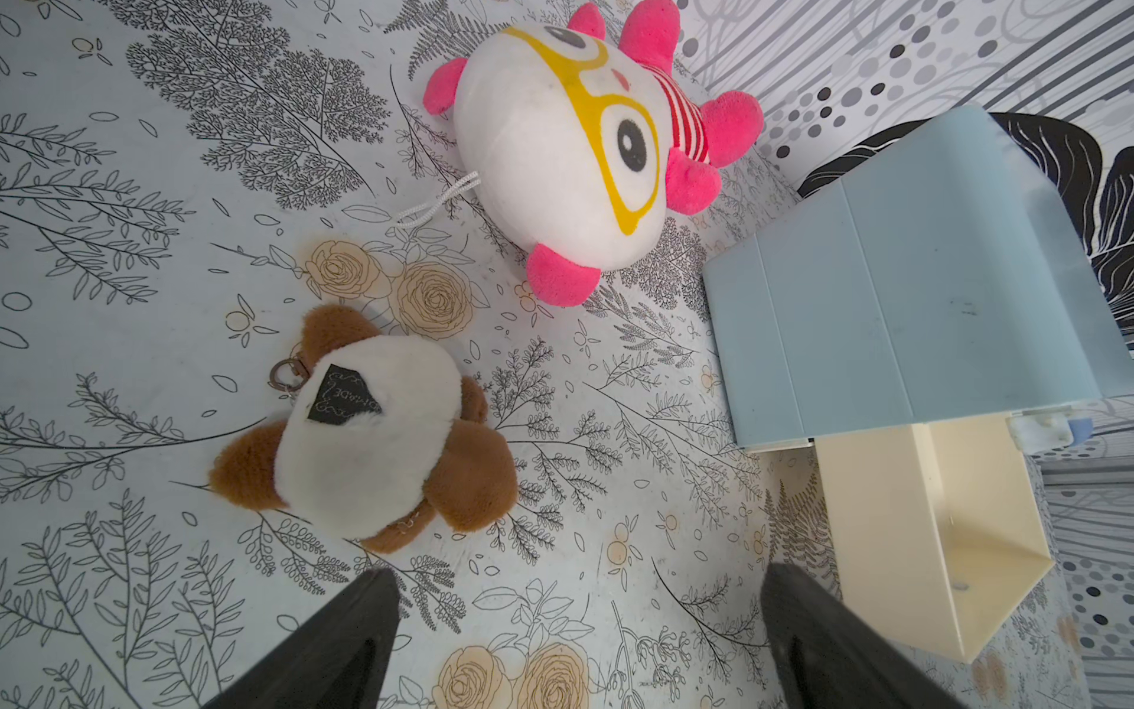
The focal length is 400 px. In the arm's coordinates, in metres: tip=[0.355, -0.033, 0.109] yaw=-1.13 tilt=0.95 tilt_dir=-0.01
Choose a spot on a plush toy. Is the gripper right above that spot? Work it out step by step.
Plush toy: at (384, 454)
Where the gripper would land: (457, 552)
Offset right in the image: about -0.039 m
Offset up in the image: about 0.033 m
Image right, in the arm's axes = (cos(yaw), sin(yaw)) = (cos(-1.13), sin(-1.13)) = (0.427, -0.904)
Image up, in the arm's axes = (-sin(yaw), cos(yaw)) = (0.904, 0.427)
Move = offset right * image right + offset up * image up = -0.039 * (0.427, -0.904) + 0.033 * (0.904, 0.427) = (0.013, 0.049) m
Target = tip + move = (0.355, -0.033) + (0.013, 0.049) = (0.368, 0.016) m
Distance to move = sqrt(0.013^2 + 0.049^2) = 0.051 m
Lined up (within 0.02 m)? 0.051 >= 0.02, so no
